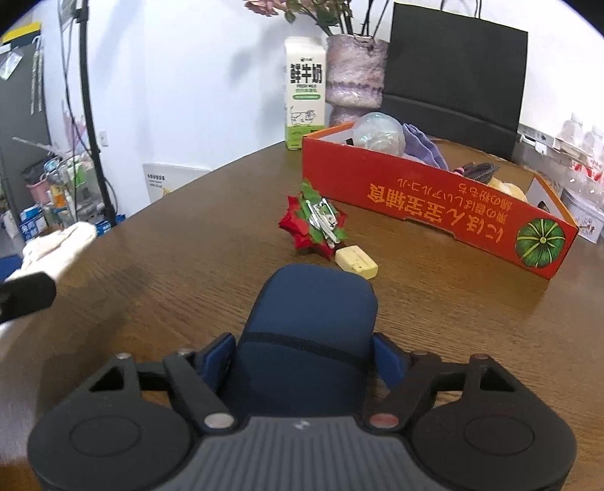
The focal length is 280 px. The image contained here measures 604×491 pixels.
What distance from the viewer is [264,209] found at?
11.97 inches

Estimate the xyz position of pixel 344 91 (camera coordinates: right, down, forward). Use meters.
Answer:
(0.075, -0.328, 0.430)

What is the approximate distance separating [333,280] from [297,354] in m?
0.049

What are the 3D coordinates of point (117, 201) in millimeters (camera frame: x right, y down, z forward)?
(-1023, -387, 1265)

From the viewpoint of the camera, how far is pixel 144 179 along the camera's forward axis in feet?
3.437

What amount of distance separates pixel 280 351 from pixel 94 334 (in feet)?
0.488

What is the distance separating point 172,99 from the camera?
2.455ft

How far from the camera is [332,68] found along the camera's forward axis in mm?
417

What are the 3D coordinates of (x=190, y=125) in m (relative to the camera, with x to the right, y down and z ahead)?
(-0.371, -0.483, 0.782)

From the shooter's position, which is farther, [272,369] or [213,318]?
[213,318]

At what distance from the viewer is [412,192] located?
0.265m

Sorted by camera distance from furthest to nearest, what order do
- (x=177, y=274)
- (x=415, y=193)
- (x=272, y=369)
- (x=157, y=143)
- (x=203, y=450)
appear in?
(x=157, y=143), (x=415, y=193), (x=177, y=274), (x=272, y=369), (x=203, y=450)

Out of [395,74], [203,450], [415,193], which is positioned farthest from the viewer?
[395,74]

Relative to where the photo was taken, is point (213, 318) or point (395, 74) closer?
point (213, 318)

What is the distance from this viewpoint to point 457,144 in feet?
1.260

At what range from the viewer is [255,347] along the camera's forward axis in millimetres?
124

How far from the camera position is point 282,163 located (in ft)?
1.436

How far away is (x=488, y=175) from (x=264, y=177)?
0.299m

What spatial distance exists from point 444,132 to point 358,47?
213 millimetres

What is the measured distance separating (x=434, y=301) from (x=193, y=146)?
35.68 inches

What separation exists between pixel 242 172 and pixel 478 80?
1.407 feet

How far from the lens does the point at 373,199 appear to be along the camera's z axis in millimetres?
294

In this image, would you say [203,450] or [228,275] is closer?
[203,450]
